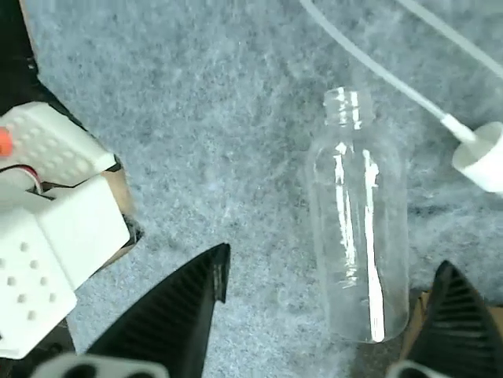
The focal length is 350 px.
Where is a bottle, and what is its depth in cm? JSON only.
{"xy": [355, 165], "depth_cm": 16.9}
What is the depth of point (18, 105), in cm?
20.5
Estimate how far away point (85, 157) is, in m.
0.196
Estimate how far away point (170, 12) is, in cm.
16.3
